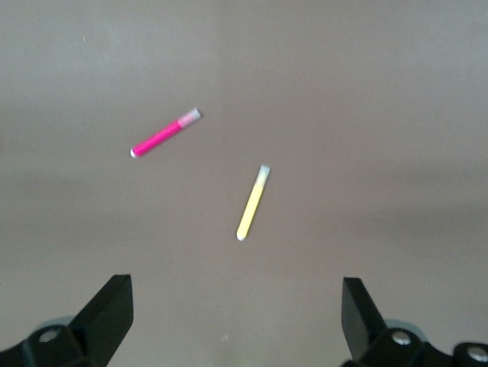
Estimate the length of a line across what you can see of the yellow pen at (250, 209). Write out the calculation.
Actual span ≈ 13.9 cm
Endpoints: (239, 240), (266, 166)
Apparent span = √((266 - 239)² + (240 - 166)²) = 79 px
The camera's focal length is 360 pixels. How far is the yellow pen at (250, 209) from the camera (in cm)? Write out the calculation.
Distance from the camera = focal length × actual span / apparent span = 360 × 13.9 / 79 = 63.3 cm
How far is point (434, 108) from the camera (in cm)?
56.5
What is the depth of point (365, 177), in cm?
59.0
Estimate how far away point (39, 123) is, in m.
0.595
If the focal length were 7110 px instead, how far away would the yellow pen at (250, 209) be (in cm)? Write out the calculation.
Distance from the camera = focal length × actual span / apparent span = 7110 × 13.9 / 79 = 1251.0 cm
